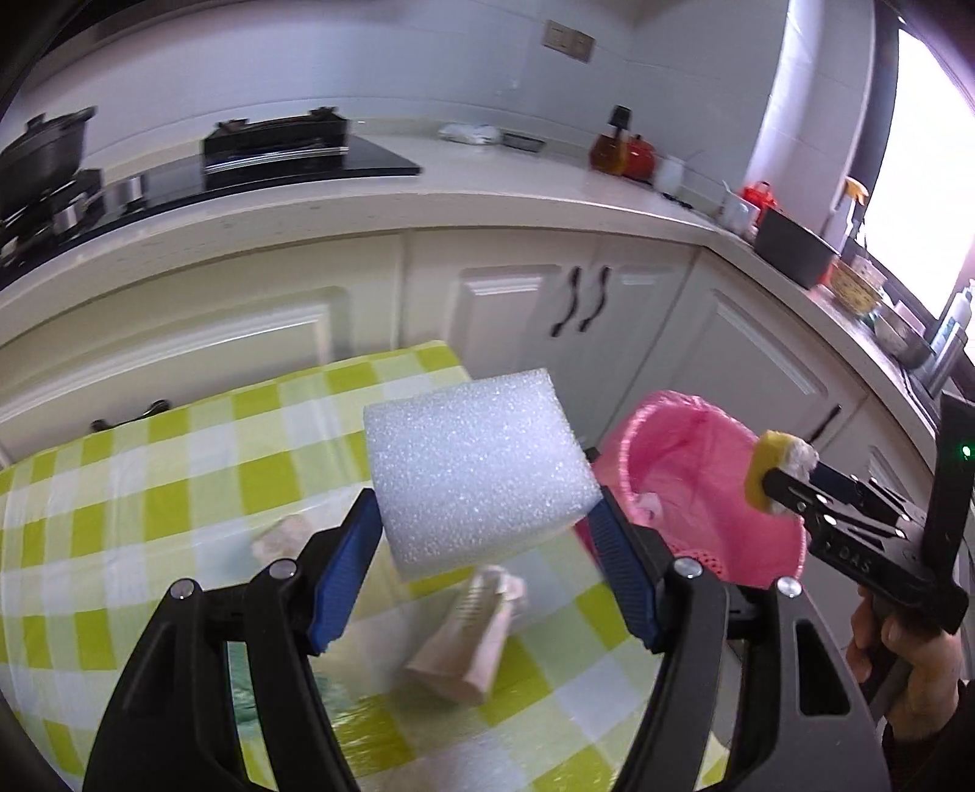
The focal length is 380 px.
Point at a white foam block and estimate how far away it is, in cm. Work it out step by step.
Pixel: (482, 471)
Edges: (376, 496), (581, 448)
Size in pixels = √((581 − 376)² + (496 − 448)²) = 211 px
True size ≈ 6.2 cm
Distance = focal length × true size ÷ size in pixels = 380 × 6.2 ÷ 211 = 11.2 cm
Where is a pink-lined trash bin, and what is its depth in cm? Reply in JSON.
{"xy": [675, 463], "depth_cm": 41.5}
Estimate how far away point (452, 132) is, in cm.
65.0
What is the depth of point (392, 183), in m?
0.314
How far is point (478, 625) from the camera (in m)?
0.209
